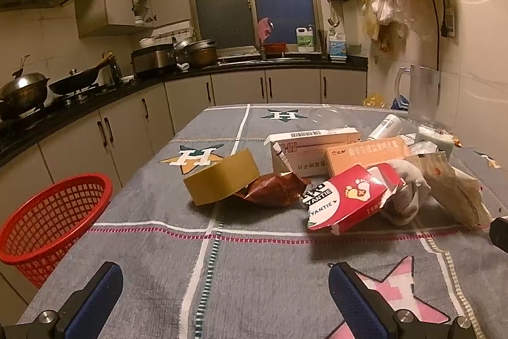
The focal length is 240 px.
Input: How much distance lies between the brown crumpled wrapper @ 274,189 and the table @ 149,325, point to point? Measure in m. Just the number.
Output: 0.158
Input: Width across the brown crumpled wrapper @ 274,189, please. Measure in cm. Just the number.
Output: 3.3
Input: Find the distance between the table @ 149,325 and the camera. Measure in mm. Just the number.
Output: 140
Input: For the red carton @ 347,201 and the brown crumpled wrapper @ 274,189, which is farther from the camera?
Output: brown crumpled wrapper
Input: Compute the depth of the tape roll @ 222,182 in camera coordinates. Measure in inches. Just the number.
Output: 8.5
